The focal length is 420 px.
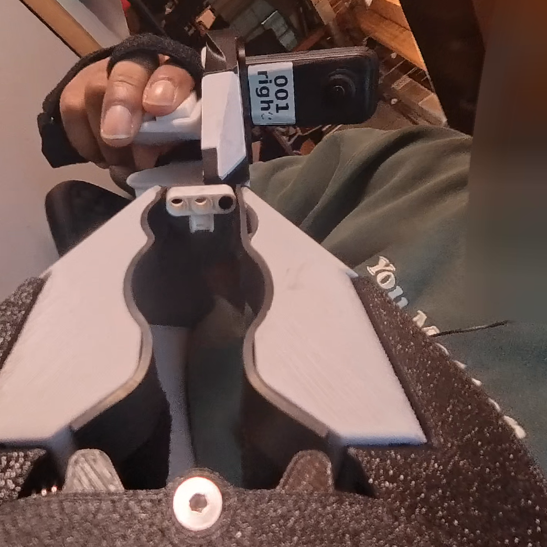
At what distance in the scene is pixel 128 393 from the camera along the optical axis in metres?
0.068

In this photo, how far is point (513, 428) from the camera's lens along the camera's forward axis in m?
0.251

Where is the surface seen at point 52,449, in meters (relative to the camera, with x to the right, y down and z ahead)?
(-0.033, 0.026, 0.060)

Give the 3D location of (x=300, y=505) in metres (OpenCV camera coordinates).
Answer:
(0.002, 0.028, 0.056)

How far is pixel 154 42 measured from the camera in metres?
0.181

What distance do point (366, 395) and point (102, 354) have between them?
4.6 centimetres

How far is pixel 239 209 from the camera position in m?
0.127

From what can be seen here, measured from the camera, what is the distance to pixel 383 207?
0.379m

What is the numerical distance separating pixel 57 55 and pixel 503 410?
569 millimetres

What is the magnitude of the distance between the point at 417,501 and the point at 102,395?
0.048 metres

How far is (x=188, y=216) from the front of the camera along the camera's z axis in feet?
0.437

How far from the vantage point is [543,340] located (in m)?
0.272

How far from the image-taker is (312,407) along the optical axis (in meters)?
0.072

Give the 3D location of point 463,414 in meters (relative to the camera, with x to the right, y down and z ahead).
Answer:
(0.029, 0.022, 0.075)

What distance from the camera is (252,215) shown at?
0.118m
